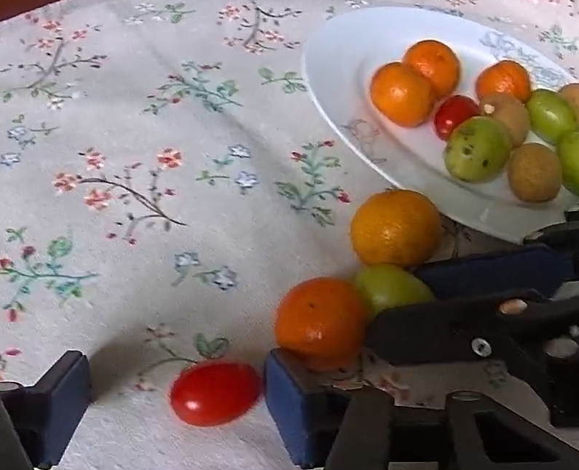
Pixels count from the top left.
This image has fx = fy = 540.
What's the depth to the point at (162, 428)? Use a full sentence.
Along the camera's viewing axis, the point at (162, 428) is 15.3 cm out.
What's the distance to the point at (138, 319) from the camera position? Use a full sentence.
Looking through the camera, the point at (138, 319) is about 17.7 cm away.
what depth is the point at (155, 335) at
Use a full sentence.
The z-distance from the camera to the point at (155, 335) is 17.5 cm.
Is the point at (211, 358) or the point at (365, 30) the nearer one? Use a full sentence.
Between the point at (211, 358) and the point at (365, 30), the one more in the foreground is the point at (211, 358).
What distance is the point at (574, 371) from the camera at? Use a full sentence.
The picture puts the point at (574, 371) at a depth of 10.4 cm.
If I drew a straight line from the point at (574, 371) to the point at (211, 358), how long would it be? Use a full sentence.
Taking depth into account, the point at (574, 371) and the point at (211, 358) are 11.2 cm apart.
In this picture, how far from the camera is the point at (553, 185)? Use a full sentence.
Measured from the camera, the point at (553, 185) is 22.9 cm away.
